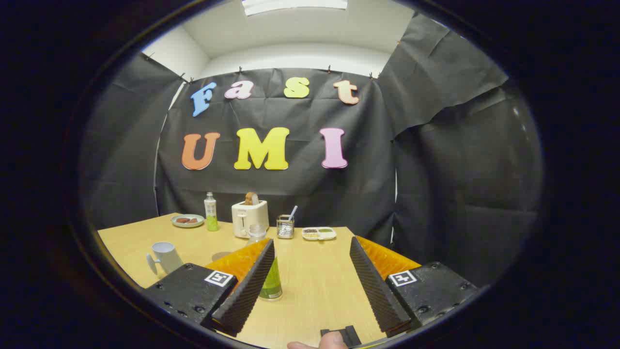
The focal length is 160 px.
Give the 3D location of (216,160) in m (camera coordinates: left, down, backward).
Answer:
(0.631, -0.127, -0.856)

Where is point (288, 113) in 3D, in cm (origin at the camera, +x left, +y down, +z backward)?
(17.1, -48.7, -94.3)

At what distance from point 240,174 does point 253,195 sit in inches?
9.95

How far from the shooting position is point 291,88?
960mm

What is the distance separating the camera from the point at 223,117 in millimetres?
889

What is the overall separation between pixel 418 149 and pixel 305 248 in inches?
29.97

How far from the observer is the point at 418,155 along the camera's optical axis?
67.7 centimetres

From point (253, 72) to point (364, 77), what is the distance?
37.17 inches

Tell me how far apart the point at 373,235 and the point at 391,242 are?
6.30 inches

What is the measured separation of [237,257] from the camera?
0.097 meters

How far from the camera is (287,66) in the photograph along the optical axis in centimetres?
99.2

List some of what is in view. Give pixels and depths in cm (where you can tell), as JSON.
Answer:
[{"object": "pale wooden worktop", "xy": [310, 271], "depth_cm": 36.4}, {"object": "small divided tray", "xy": [319, 233], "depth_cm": 65.1}, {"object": "wire holder", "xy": [285, 227]}, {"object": "plate", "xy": [187, 220], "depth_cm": 62.9}, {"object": "coaster", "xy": [221, 254]}, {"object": "toaster", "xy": [249, 217], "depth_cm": 58.9}]

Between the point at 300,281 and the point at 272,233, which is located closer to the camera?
the point at 300,281

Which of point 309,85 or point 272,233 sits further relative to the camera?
point 309,85

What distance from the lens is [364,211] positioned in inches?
34.98

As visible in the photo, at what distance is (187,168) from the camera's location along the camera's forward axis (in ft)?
2.669

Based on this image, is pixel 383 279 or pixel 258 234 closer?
pixel 383 279

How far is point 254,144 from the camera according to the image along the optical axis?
0.900m
